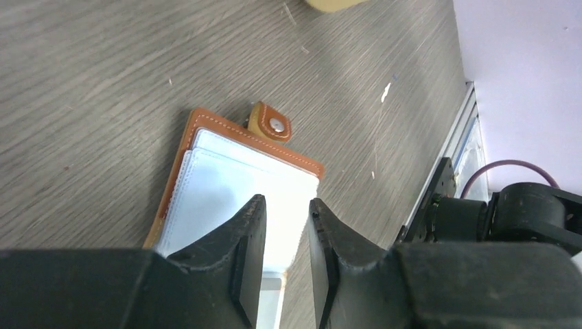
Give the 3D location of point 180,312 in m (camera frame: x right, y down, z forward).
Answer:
(-0.017, 0.022, 0.045)

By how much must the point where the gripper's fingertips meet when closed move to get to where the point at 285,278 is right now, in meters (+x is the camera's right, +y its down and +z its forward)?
(-0.001, 0.058, 0.050)

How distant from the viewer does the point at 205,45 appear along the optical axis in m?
0.16

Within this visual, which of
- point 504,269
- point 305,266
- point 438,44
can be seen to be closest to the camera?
point 504,269

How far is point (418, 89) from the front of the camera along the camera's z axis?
37.6 cm

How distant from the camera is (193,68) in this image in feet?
0.52

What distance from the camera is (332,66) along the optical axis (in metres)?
0.24

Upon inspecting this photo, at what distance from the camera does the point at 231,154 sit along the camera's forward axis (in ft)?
0.53

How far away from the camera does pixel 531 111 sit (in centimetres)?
54.0

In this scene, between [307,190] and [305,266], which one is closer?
[307,190]

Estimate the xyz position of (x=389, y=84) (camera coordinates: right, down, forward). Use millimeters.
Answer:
(106, -88, 318)

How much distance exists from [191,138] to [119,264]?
0.393ft

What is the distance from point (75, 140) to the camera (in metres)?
0.12

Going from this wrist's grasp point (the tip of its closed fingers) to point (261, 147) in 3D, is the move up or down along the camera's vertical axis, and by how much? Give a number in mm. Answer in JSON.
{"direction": "up", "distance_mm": 29}

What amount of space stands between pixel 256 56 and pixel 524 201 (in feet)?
1.06

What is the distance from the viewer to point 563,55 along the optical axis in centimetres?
46.1

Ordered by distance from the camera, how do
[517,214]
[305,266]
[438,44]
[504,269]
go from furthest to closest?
[438,44]
[517,214]
[305,266]
[504,269]

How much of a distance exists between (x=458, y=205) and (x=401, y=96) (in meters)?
0.16

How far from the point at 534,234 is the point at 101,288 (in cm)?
37.8

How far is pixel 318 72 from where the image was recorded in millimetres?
232

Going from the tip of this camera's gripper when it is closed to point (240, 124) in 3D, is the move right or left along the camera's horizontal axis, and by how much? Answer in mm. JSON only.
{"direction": "left", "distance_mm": 28}

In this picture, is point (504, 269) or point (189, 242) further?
point (189, 242)

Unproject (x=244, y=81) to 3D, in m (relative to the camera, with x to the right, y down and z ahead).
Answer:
(-0.028, -0.052, 0.182)

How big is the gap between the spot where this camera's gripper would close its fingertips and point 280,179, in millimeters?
39

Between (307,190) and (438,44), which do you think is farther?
(438,44)

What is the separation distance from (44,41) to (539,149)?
0.75 metres

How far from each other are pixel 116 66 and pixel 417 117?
13.57 inches
